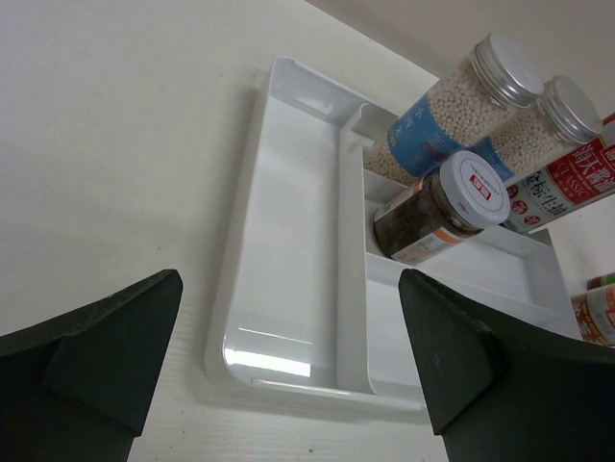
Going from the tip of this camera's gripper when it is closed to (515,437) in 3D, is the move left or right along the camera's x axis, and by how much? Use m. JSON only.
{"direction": "right", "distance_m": 0.045}

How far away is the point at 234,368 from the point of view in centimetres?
23.5

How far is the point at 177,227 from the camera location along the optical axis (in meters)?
0.258

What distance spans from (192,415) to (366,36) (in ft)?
1.596

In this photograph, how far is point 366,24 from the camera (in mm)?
514

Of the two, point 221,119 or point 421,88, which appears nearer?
point 221,119

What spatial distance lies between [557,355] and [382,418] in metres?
0.238

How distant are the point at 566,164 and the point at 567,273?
0.204 m

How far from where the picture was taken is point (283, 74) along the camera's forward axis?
1.091ft

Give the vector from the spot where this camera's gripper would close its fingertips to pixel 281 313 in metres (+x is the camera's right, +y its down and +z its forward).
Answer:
(-0.009, 0.038, 0.116)

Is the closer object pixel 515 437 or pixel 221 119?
pixel 515 437

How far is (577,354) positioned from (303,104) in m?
0.334

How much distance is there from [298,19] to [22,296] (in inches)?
15.65

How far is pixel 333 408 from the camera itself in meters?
0.255

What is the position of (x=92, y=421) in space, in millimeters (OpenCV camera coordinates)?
(-51, 45, 91)

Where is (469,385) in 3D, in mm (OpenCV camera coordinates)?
(39, 35, 86)

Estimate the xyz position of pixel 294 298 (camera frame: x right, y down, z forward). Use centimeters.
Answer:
(-0.4, 4.6, 27.5)

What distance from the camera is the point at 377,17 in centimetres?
50.6

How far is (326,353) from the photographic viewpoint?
0.268m

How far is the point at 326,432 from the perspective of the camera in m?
0.246

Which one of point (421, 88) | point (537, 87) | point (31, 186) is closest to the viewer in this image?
point (31, 186)

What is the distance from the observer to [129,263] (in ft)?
0.767

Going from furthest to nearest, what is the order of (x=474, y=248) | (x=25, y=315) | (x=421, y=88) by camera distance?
(x=421, y=88) > (x=474, y=248) > (x=25, y=315)

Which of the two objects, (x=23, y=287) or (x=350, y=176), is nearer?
(x=23, y=287)

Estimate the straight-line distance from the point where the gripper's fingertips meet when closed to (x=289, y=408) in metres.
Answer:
0.132

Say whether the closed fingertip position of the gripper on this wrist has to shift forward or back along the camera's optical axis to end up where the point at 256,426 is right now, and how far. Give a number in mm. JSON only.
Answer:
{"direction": "forward", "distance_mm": 78}

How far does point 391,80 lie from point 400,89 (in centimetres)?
1.6
